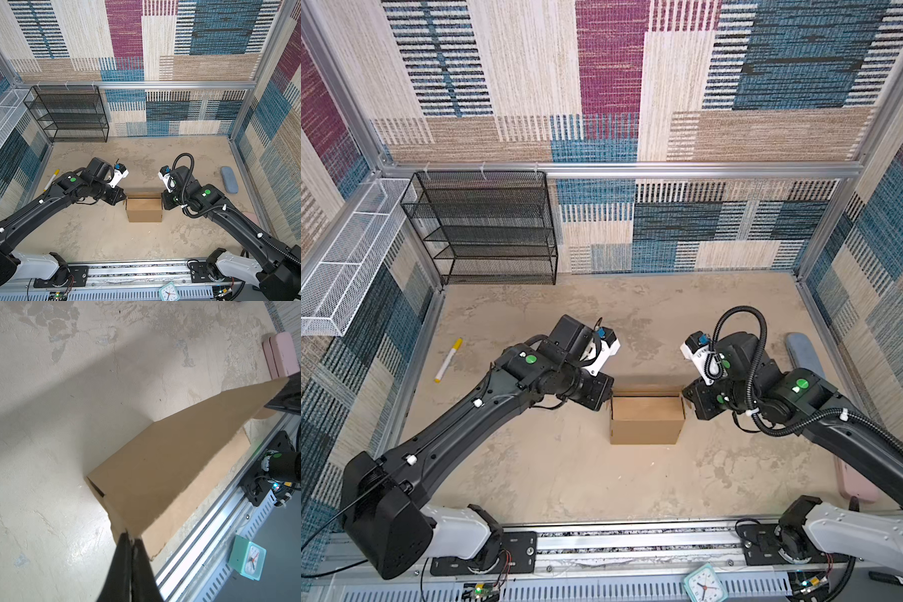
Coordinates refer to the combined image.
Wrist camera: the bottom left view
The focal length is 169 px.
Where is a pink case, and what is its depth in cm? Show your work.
Position in the image: (279, 353)
Edges: (266, 359), (295, 351)
Apparent size = sqrt((295 - 266)^2 + (359 - 351)^2) = 30 px
Real size ≈ 7.4 cm
Distance from the camera = focal length * real size / apparent size = 169 * 7.4 / 30 = 41.7 cm
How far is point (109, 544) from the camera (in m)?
0.270
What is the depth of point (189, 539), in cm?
32.7
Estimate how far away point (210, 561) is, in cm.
34.0
